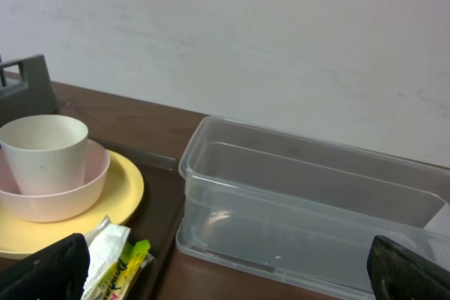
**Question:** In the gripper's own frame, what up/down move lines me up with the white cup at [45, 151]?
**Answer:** 2.8 centimetres down

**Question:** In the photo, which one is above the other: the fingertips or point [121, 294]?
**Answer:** the fingertips

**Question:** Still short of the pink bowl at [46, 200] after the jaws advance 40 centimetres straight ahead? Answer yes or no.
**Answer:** no

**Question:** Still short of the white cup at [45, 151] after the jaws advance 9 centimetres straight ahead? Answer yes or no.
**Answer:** yes

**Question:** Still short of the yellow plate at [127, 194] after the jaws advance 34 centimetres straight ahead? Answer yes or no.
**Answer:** no

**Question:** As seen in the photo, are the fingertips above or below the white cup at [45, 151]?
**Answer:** below

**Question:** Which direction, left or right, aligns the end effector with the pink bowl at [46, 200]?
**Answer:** left

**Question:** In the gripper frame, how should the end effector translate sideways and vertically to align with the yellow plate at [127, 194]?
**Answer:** 11.9 centimetres left / 11.3 centimetres down

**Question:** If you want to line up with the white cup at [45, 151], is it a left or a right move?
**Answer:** left

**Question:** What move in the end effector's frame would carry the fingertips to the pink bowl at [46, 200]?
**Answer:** 16.7 centimetres left / 7.6 centimetres down / 14.9 centimetres forward

